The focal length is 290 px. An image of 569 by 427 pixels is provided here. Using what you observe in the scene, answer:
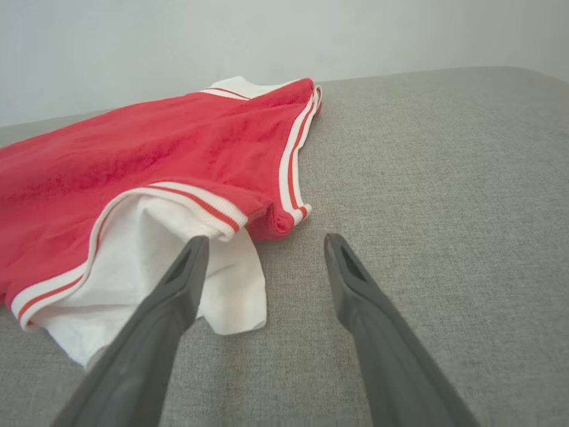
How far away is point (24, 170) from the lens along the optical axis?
228 mm

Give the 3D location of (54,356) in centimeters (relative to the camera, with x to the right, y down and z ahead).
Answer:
(-12.7, 7.8, 14.7)

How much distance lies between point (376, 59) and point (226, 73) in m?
0.282

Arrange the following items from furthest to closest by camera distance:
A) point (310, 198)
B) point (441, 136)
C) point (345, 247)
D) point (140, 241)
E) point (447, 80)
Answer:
point (447, 80)
point (441, 136)
point (310, 198)
point (140, 241)
point (345, 247)

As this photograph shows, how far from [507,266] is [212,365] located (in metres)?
0.162

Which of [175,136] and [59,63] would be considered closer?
[175,136]

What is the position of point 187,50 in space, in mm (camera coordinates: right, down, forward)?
(-181, -303, 555)

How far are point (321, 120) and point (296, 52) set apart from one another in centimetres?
33.4

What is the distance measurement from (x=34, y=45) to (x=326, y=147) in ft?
2.099

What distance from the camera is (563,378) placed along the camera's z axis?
0.115 m

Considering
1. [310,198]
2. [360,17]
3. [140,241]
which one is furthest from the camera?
[360,17]

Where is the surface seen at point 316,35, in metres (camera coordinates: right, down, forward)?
(0.056, -0.318, 0.540)

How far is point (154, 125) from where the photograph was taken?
29.2cm

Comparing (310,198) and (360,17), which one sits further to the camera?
(360,17)

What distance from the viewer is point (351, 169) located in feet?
0.736

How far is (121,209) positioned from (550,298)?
0.211m

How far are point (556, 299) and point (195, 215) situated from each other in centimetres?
17.8

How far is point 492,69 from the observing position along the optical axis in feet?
1.293

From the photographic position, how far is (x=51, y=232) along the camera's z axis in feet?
0.644

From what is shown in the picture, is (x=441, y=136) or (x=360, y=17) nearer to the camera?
(x=441, y=136)

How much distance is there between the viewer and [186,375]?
133 millimetres

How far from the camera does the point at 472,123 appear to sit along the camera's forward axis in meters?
0.264

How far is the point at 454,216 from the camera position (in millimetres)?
181
